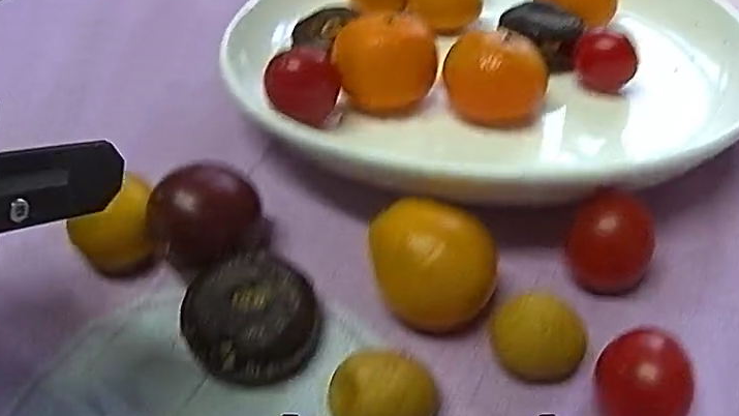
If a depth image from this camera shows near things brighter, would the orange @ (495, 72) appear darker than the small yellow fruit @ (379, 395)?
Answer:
yes
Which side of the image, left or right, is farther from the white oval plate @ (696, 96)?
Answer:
left
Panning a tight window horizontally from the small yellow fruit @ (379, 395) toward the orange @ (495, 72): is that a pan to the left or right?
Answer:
right
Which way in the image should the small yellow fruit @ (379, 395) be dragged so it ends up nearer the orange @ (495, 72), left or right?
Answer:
right
